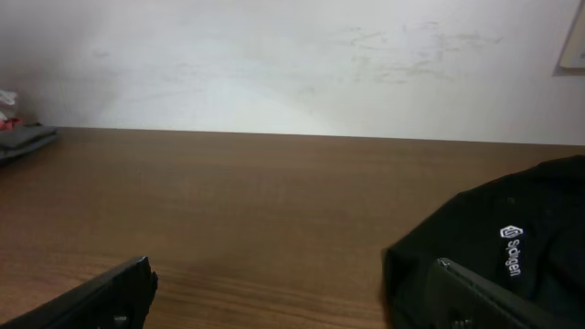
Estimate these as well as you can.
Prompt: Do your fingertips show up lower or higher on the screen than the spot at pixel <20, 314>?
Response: higher

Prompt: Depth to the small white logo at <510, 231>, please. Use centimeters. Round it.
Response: 34 cm

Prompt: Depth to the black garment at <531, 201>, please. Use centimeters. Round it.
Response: 37 cm

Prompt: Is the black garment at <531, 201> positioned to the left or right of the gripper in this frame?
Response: right

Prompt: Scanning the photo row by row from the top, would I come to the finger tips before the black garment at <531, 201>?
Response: no

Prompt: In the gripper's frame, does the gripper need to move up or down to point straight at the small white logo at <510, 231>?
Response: down

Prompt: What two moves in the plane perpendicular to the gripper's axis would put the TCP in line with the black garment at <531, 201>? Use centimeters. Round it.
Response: right: 30 cm; down: 13 cm

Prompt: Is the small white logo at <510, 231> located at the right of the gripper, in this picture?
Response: yes

